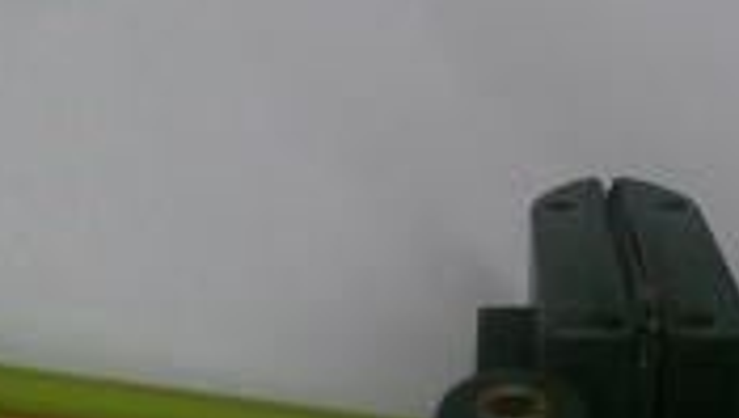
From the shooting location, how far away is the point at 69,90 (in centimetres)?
14.8

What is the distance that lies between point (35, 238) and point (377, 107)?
0.169 ft

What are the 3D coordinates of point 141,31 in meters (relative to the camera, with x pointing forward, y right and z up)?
(0.152, -0.035, 0.028)

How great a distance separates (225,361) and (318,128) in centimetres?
3.7

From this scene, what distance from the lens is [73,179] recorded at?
0.464 ft

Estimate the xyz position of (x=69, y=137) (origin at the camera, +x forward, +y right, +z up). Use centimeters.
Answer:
(14.5, -4.3, 1.1)

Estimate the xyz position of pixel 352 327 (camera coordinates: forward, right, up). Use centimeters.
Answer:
(12.7, -0.2, -1.6)

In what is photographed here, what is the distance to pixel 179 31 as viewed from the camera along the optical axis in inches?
5.98

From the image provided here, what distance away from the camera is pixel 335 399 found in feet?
0.404

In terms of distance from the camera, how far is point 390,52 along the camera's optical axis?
0.484ft

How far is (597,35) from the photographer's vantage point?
0.146 m

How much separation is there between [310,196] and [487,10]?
1.71 inches

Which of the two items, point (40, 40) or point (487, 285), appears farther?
point (40, 40)

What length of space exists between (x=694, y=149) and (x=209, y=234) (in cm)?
7.3

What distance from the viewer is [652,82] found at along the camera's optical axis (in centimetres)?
14.1

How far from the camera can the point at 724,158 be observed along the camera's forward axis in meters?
0.134

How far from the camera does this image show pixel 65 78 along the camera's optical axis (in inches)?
5.89

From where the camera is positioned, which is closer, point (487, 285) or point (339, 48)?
point (487, 285)

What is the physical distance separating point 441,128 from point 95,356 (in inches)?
2.27

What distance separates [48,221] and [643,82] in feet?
0.297
